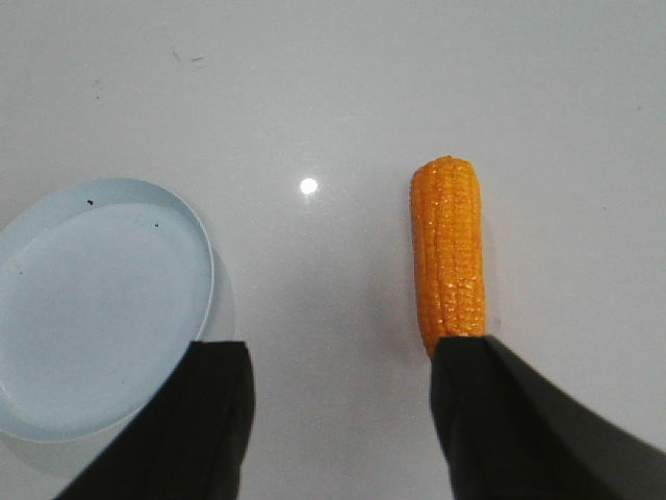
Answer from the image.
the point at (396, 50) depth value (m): 0.42
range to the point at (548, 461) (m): 0.08
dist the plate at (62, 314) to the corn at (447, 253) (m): 0.27
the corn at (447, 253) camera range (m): 0.30
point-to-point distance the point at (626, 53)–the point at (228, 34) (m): 0.33
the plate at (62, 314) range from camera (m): 0.37
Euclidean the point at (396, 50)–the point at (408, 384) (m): 0.27
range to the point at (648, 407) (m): 0.29
